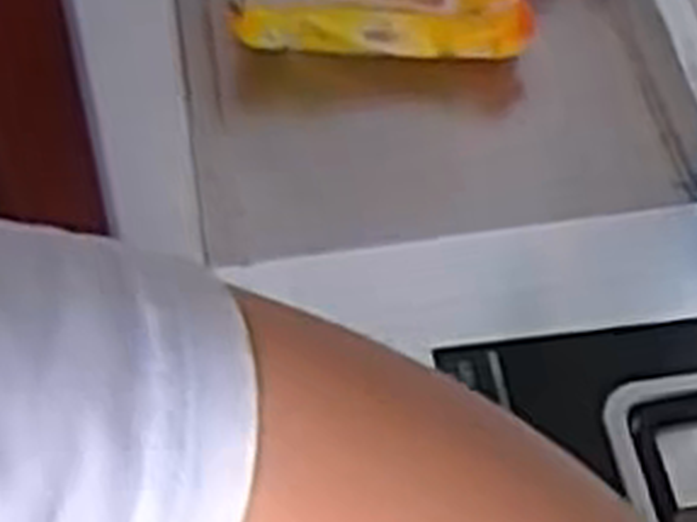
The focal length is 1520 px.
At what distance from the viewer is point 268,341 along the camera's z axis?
29.1 cm

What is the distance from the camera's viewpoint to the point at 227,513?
269 mm

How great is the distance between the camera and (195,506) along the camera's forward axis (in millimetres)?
265

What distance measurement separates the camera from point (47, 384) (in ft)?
0.85

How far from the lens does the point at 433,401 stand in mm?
287

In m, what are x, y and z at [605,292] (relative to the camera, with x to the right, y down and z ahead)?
(0.153, 0.019, 0.901)

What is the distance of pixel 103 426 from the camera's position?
25.9 cm

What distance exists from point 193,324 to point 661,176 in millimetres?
647

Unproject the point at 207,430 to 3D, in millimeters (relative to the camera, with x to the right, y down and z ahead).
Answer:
(-25, 30, 268)

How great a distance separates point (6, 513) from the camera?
0.817ft

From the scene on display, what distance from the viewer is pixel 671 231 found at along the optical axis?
0.88 metres

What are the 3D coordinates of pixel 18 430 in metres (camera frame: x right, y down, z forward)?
(-0.054, 0.028, 0.253)

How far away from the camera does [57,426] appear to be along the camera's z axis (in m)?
0.26

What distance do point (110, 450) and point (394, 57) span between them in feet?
2.28
